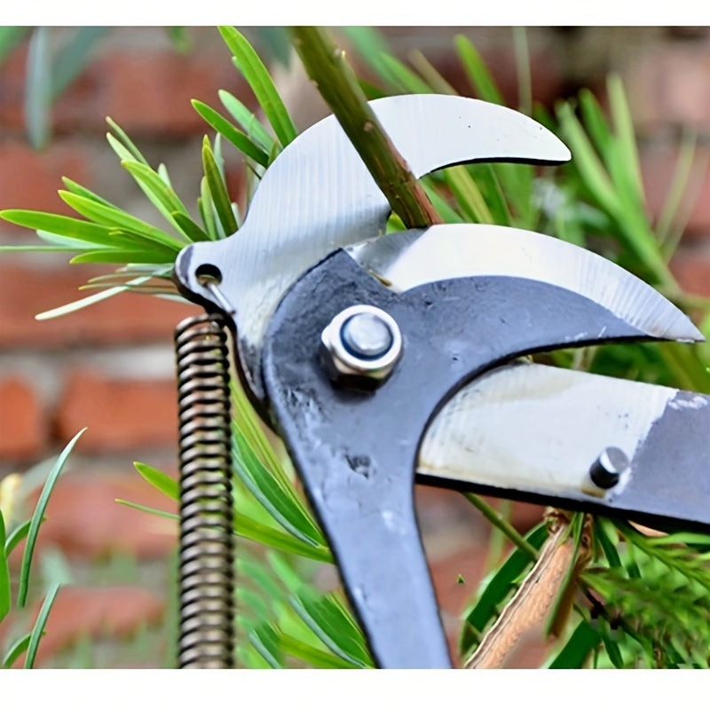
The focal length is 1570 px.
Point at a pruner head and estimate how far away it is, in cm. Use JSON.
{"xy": [420, 343], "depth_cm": 28.3}
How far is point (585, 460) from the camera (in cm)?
29.0
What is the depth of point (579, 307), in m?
0.29
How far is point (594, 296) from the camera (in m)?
0.29
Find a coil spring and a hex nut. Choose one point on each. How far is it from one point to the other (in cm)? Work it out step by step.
Coil spring: at (204, 495), depth ≈ 26.6 cm
Hex nut: at (360, 347), depth ≈ 27.4 cm
Gap across the image ≈ 3.6 cm
Depth gap = 27.4 - 26.6 = 0.8 cm
Distance = √(gap across the image² + depth gap²) = √(3.6² + 0.8²) = 3.7 cm
